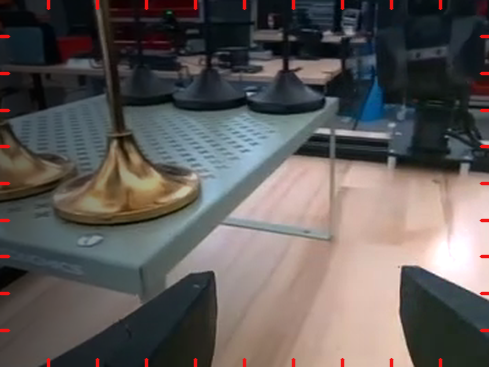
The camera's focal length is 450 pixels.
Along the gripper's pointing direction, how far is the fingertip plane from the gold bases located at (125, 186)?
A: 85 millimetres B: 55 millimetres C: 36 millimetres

A

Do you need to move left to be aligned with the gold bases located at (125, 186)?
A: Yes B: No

A

